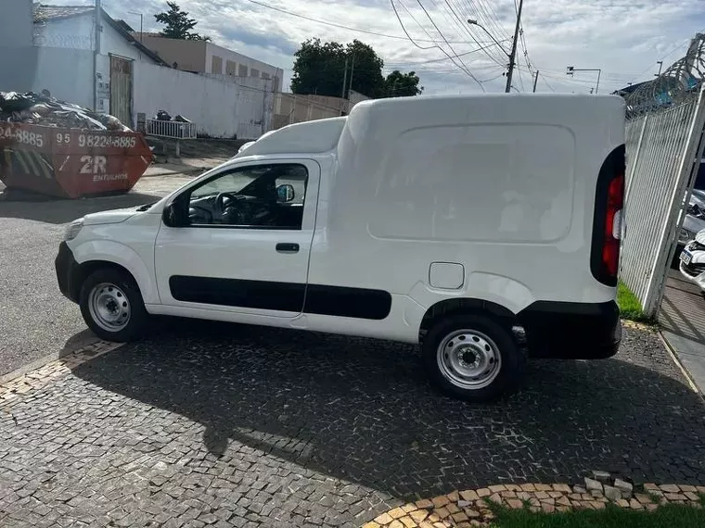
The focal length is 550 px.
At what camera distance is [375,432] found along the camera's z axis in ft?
11.9

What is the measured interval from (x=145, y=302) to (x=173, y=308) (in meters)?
0.26

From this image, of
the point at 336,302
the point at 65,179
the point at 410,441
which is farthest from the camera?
the point at 65,179

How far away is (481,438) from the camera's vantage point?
3582mm

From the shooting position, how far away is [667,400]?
4316 millimetres

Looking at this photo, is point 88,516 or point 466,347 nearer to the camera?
point 88,516

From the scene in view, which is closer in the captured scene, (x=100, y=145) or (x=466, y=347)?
(x=466, y=347)

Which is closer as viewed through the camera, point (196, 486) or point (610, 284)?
point (196, 486)

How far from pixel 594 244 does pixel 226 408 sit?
2707mm

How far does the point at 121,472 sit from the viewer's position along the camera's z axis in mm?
3092

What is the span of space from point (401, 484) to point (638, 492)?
134cm

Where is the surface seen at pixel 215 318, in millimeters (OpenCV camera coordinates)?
(-1139, 452, 4621)

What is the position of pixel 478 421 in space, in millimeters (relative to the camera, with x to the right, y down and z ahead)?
(860, 1076, 3799)

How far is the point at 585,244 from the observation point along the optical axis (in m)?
3.62

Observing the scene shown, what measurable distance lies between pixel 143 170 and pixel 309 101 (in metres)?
27.9

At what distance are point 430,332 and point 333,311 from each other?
749mm

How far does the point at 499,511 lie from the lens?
112 inches

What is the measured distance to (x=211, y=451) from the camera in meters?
3.34

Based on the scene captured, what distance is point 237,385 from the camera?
13.7 ft

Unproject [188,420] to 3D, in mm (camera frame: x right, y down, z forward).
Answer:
(-1084, 1035, 3674)

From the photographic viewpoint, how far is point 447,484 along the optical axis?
311 cm

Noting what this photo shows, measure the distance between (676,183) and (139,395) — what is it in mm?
5681

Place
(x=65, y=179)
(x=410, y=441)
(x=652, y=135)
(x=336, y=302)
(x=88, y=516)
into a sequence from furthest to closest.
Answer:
(x=65, y=179) > (x=652, y=135) > (x=336, y=302) > (x=410, y=441) > (x=88, y=516)
